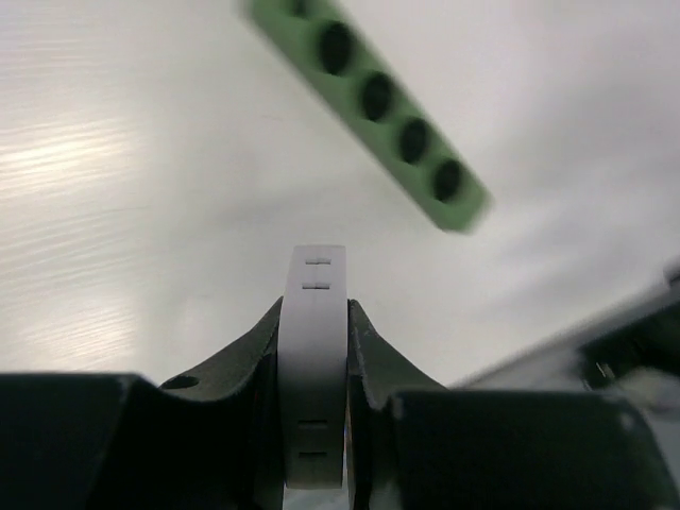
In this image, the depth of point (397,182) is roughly 13.8 inches.
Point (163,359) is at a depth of 12.1 inches.
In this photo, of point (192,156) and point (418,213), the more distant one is point (418,213).
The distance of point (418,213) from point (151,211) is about 8.5 inches.
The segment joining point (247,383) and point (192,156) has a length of 10.0 inches.
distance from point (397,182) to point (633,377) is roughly 16.4 inches
